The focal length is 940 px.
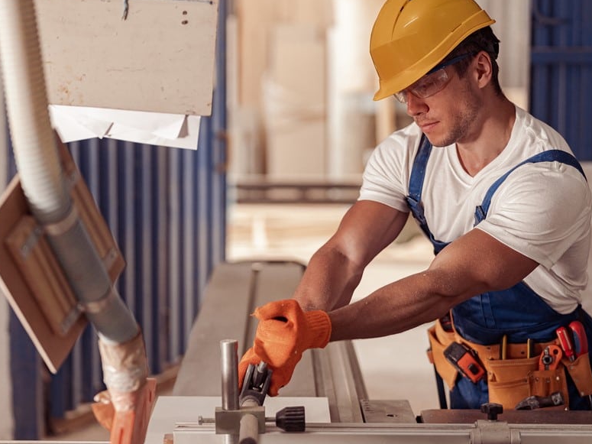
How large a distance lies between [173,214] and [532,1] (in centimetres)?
219

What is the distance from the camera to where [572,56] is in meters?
4.51

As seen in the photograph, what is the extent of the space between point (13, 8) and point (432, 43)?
137cm

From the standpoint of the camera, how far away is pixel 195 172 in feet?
18.0

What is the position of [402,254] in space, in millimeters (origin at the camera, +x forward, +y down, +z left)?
(8603, 295, -981)

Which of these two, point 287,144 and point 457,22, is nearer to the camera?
point 457,22

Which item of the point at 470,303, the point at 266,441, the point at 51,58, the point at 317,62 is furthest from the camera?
the point at 317,62

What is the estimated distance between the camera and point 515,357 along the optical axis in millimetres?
2482

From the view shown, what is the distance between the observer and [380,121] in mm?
9529

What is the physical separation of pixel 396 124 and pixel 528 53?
5.29 m

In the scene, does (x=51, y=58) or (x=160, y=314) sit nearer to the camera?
(x=51, y=58)

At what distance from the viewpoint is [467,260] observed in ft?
6.86

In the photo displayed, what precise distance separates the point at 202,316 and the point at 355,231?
64 centimetres

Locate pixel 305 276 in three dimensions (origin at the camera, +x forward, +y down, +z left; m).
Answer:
(2.53, 0.15, -0.03)

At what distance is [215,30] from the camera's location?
2084mm

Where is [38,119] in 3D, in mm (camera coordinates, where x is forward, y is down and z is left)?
(1156, -127, 319)

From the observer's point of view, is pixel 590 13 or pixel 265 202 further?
pixel 265 202

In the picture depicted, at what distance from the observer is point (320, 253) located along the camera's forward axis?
259 cm

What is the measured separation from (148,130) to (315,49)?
7.31 m

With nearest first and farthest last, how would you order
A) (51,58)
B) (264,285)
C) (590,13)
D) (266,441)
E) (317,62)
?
(266,441) < (51,58) < (264,285) < (590,13) < (317,62)

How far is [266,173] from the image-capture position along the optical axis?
33.5ft

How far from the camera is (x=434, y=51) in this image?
90.6 inches

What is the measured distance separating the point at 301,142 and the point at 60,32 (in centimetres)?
759
